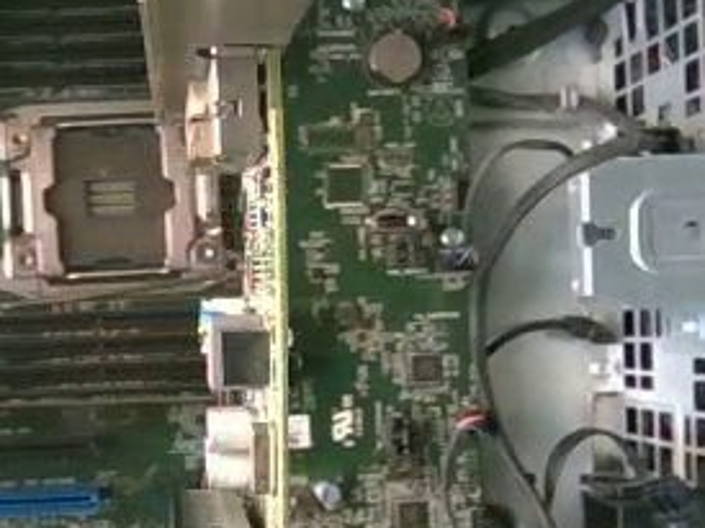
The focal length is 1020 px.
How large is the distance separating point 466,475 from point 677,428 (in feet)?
0.26

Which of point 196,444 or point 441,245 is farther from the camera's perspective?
point 441,245

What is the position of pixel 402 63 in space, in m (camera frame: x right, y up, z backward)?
(0.018, 0.077, -0.413)

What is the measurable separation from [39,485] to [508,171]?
0.745 feet

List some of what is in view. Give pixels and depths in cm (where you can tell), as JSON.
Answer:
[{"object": "gpu", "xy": [243, 379]}, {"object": "motherboard", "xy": [392, 354], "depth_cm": 41.0}]

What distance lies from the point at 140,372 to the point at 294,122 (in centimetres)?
11.6

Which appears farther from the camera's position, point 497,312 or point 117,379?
point 497,312

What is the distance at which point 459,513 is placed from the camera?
0.41 metres

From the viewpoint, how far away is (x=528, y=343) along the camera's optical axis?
0.43 metres

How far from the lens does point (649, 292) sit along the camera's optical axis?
348 mm

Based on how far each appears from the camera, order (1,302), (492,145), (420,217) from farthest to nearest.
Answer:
(492,145) → (420,217) → (1,302)

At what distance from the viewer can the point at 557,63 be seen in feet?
1.48

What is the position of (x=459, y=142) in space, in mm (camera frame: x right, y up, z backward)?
(41, 47, -421)

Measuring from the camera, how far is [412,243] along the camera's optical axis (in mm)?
414

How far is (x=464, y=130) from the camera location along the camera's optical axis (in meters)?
0.42

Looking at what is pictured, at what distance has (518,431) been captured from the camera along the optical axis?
16.92 inches

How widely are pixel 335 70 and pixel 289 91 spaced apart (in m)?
0.02

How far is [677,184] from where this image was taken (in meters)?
0.35
